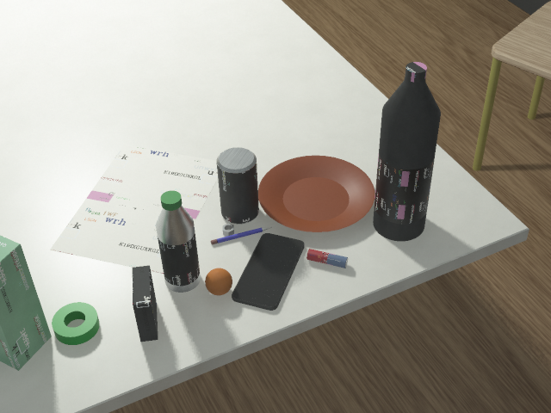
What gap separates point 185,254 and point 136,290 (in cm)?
9.8

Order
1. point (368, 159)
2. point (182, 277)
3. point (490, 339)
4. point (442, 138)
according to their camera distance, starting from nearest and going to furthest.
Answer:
point (182, 277)
point (368, 159)
point (490, 339)
point (442, 138)

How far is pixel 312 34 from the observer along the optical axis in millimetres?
1833

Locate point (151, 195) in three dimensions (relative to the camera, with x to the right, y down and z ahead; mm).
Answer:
(-224, -19, 1425)

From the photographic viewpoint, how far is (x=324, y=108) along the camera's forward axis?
161.3 centimetres

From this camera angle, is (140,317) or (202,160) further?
(202,160)

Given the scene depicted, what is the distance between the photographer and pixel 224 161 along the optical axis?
4.262ft

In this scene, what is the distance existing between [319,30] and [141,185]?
6.880ft

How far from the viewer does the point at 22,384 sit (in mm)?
1128

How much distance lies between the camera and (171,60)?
5.785 feet

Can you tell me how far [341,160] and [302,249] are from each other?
0.750 ft

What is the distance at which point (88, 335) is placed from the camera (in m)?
1.18

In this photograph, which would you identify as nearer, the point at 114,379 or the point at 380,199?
the point at 114,379

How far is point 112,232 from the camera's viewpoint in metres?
1.35

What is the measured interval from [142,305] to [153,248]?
0.21 metres

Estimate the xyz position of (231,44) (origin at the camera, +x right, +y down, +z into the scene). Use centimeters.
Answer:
(-10.1, -37.0, 181.0)

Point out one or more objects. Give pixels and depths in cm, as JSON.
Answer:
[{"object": "bottle", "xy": [406, 157], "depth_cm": 120.6}, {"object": "phone", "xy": [268, 271], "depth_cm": 126.9}]

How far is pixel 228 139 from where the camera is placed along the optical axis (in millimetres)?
1543
